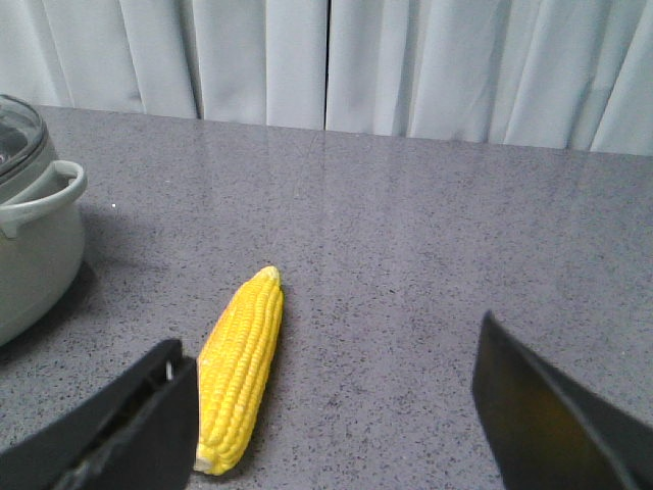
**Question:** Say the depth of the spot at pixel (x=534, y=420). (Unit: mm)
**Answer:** It's 86 mm away.

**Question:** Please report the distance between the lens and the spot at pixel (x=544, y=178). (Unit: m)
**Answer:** 0.662 m or so.

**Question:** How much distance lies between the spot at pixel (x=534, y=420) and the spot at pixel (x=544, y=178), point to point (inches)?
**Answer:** Looks like 25.1 in.

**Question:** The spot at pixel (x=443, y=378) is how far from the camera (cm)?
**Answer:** Around 38.3 cm.

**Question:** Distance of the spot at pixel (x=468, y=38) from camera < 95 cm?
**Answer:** yes

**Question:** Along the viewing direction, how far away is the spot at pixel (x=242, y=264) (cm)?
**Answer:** I'd estimate 48.9 cm.

